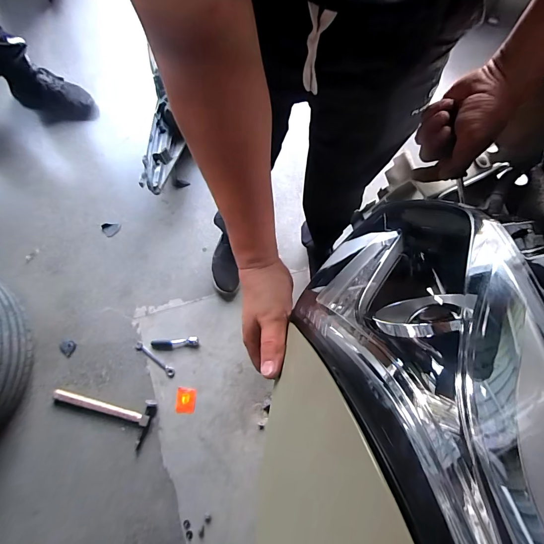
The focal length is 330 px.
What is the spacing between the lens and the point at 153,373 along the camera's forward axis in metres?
1.043

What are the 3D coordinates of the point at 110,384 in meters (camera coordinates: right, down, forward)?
(-0.519, 0.364, 1.049)

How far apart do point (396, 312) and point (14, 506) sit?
1.255 meters

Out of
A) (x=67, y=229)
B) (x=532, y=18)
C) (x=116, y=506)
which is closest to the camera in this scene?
(x=532, y=18)

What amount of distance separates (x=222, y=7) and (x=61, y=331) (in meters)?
1.099

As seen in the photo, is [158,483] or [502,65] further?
[158,483]

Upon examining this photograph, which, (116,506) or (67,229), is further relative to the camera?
(67,229)

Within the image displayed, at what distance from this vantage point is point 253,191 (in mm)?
339

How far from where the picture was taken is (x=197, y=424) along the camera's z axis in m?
1.035

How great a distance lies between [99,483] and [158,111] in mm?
1189

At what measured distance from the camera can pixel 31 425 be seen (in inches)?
39.60

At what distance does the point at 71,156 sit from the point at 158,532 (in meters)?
1.345

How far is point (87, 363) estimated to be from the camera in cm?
105.5

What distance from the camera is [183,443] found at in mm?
1023

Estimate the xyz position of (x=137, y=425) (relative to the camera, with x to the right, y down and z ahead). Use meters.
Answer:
(-0.419, 0.476, 1.012)

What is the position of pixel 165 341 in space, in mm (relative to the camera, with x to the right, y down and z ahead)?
(-350, 226, 1064)

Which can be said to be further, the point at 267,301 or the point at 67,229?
the point at 67,229

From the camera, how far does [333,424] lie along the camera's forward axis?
1.431 ft

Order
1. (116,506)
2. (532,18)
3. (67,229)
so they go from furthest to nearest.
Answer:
(67,229)
(116,506)
(532,18)

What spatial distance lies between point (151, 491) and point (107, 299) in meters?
0.626

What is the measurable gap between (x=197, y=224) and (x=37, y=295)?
0.570m

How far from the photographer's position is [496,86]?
0.369 m

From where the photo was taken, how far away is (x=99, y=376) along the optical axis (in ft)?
3.461
